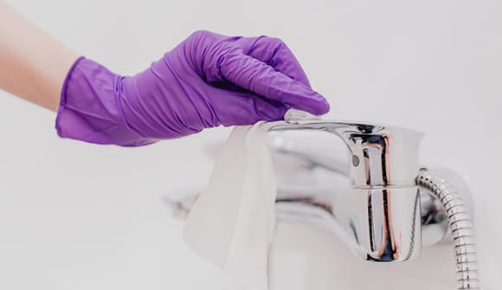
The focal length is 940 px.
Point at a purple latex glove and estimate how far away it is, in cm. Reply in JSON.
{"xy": [186, 91], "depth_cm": 69.3}
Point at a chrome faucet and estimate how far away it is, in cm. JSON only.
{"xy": [370, 188], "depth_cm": 68.0}
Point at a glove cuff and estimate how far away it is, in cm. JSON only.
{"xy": [94, 107], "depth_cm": 71.8}
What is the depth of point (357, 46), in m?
0.817
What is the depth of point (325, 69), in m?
0.840
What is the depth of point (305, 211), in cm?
77.5
